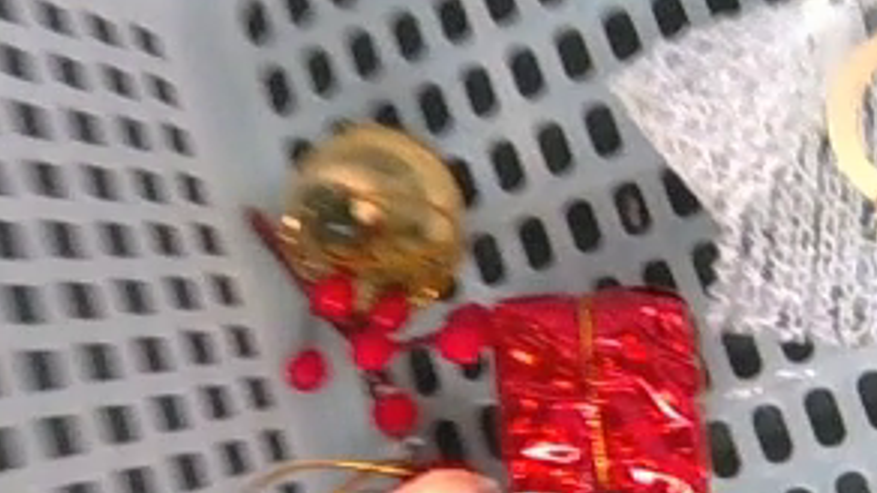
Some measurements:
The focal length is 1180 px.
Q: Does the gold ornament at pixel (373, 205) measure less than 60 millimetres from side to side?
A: yes
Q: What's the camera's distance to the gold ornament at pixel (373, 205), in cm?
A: Depth: 21.6 centimetres.
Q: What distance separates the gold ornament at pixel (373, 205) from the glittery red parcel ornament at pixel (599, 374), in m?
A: Close to 0.052 metres.
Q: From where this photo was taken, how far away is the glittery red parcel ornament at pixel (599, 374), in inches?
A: Roughly 7.5 inches.
